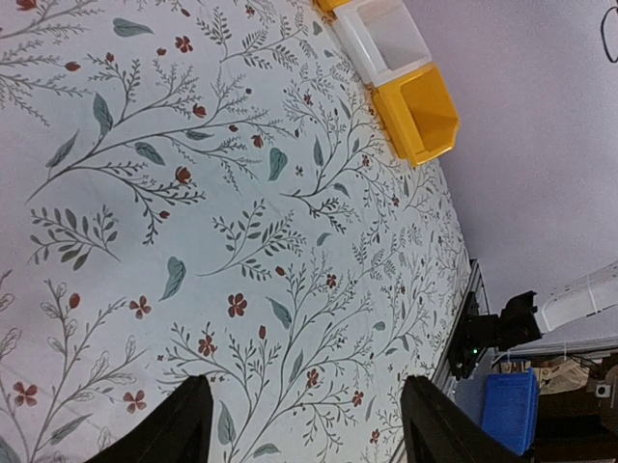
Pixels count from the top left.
Prompt: What depth would a depth sensor at the camera report for the surface at [140, 323]?
Response: It's 16 cm away.

Prompt: Is the surface at [109, 49] in excess of 7 cm from the lens? Reply YES or NO.
Response: YES.

Prompt: What's nearer the camera in this picture, the surface at [140, 292] or the surface at [276, 90]?
Response: The surface at [140, 292], I think.

Prompt: the surface at [137, 369] vs the surface at [31, 182], which is further away
Response: The surface at [137, 369] is the more distant one.

Prompt: how far the surface at [31, 182] from the surface at [109, 49]
Response: It comes to 10 cm.

Prompt: Length of the straight line joining the surface at [140, 292] and the surface at [579, 312]?
Response: Somewhere around 57 cm.

Prompt: Work out how far the surface at [579, 312] is from the camera's viewpoint.
Response: The camera is 38 cm from the surface at [579, 312].

